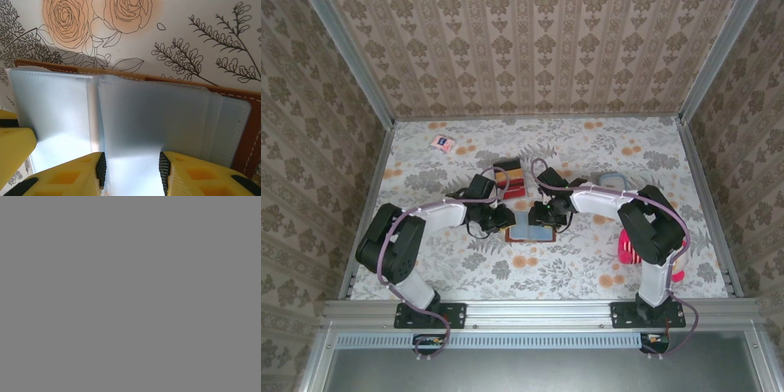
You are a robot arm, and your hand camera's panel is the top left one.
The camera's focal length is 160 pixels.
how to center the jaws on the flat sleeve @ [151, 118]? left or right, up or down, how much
right: 1 centimeter, up: 3 centimeters
